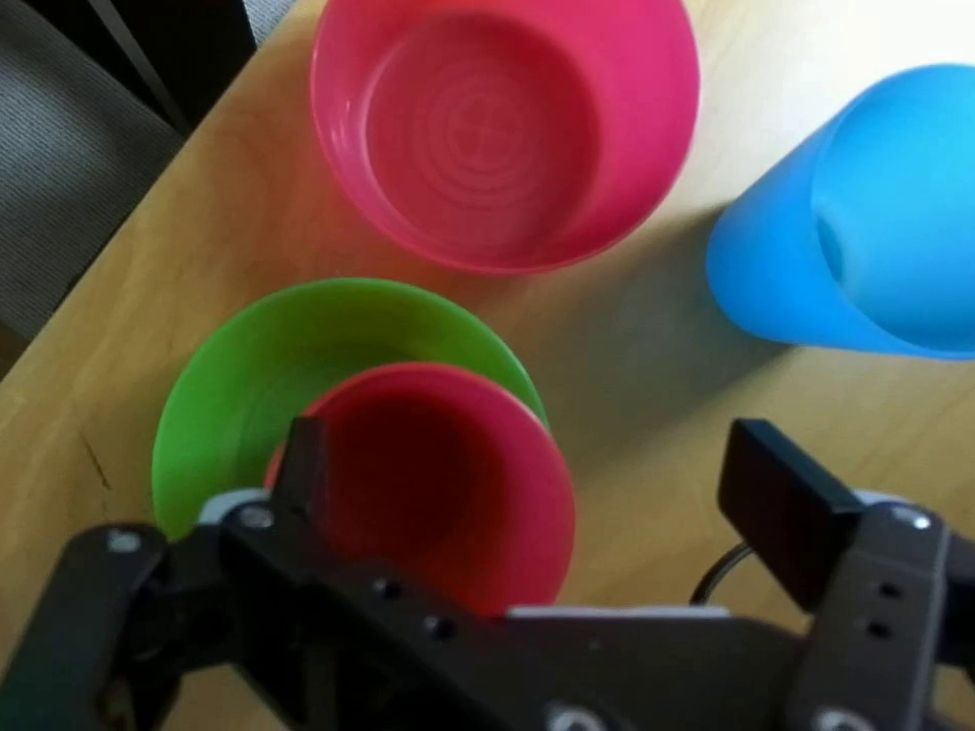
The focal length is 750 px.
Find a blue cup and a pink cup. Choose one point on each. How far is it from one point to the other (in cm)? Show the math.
Blue cup: pixel (925, 222), depth ≈ 23.8 cm
Pink cup: pixel (508, 519), depth ≈ 21.7 cm
Gap in the image plane ≈ 16.4 cm
Depth gap = 23.8 - 21.7 = 2.1 cm
Straight-line distance = √(gap in the image plane² + depth gap²) = √(16.4² + 2.1²) = 16.5 cm
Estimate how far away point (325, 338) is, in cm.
25.2
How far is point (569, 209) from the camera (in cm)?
26.7
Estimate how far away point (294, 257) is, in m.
0.269
